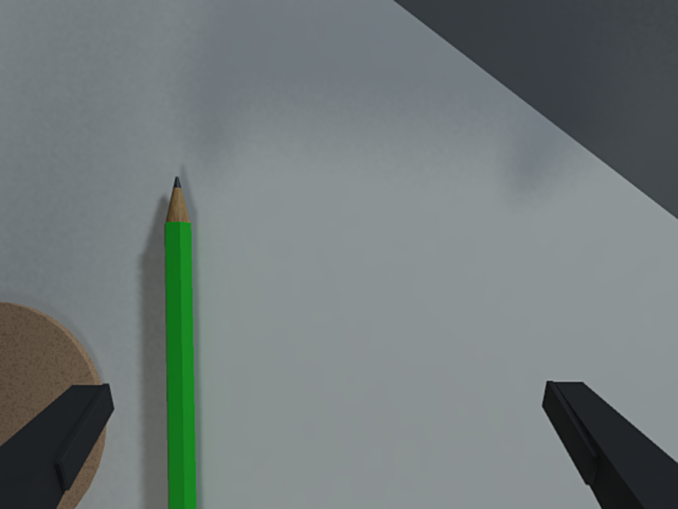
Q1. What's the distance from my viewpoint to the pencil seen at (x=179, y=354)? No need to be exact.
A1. Approximately 19 centimeters

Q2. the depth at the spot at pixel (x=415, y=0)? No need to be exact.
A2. Approximately 20 centimeters

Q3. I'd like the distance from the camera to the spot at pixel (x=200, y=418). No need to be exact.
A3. Approximately 20 centimeters

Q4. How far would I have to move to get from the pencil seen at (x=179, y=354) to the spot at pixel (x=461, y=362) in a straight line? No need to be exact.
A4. Approximately 10 centimeters

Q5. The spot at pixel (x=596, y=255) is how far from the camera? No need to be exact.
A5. Approximately 19 centimeters

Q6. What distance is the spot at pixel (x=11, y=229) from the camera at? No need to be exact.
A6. Approximately 21 centimeters

